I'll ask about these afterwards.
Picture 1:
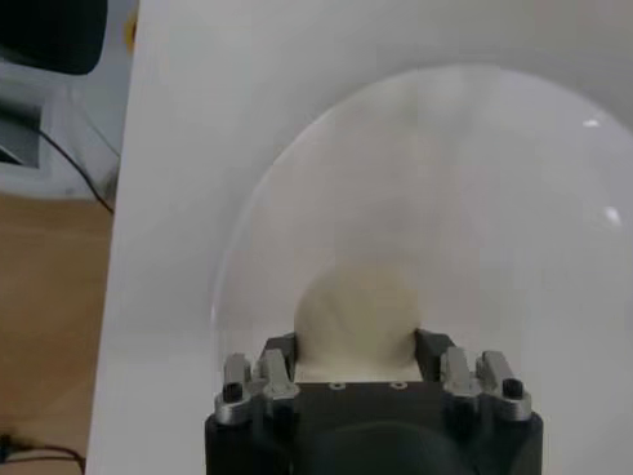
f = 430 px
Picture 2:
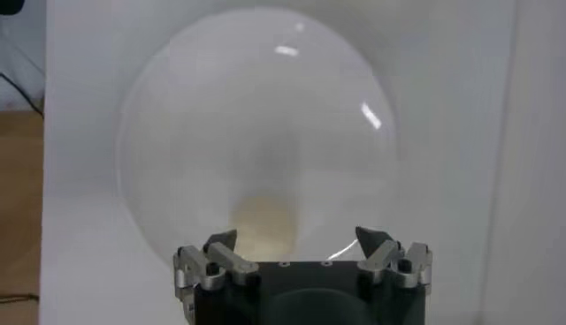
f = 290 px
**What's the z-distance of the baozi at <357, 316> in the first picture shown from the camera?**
~23.1 cm

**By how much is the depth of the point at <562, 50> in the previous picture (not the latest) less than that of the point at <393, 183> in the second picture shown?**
10.3 cm

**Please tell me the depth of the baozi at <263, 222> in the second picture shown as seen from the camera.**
~34.4 cm

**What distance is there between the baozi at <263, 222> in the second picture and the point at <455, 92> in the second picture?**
~32.8 cm

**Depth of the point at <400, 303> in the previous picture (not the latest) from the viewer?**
~23.2 cm

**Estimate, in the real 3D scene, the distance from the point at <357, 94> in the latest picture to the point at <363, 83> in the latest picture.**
~1.5 cm

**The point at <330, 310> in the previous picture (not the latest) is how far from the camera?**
~23.2 cm

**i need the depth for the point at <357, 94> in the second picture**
~35.4 cm

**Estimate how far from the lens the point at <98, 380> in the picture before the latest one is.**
~26.5 cm

